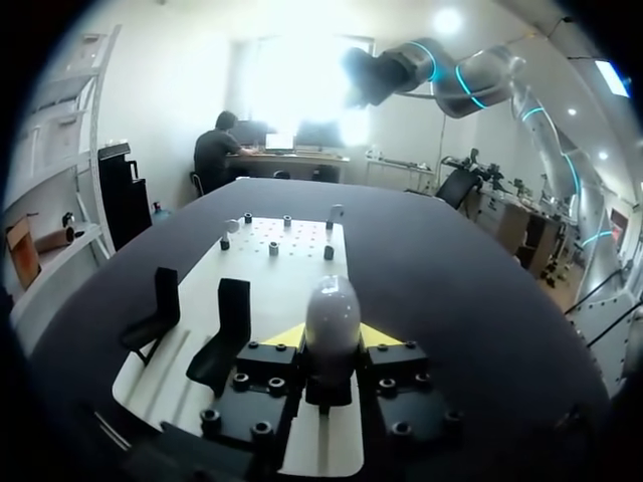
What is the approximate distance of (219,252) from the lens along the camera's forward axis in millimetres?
216

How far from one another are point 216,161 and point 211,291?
1922 mm

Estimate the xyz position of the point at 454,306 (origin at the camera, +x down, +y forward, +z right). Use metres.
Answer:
(0.060, 0.176, 0.122)

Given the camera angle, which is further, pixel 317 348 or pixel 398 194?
pixel 398 194

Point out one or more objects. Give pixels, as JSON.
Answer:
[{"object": "rounded grey earbud case", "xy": [332, 301]}]

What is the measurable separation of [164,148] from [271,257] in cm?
210.5

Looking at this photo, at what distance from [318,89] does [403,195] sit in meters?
2.358

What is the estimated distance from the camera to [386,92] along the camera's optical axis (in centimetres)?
26.0

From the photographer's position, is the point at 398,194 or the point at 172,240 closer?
the point at 172,240

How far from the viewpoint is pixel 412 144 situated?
225.8 centimetres

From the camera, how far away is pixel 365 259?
24.6 cm

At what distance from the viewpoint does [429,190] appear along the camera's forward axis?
88.20 inches

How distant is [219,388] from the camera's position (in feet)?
0.257

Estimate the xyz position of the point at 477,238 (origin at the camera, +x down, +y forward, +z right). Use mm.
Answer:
(-15, 354, 297)

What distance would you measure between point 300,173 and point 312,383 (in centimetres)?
217.3

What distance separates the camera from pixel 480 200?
150.6 cm

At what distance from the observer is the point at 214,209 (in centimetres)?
35.9

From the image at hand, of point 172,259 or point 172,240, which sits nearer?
point 172,259
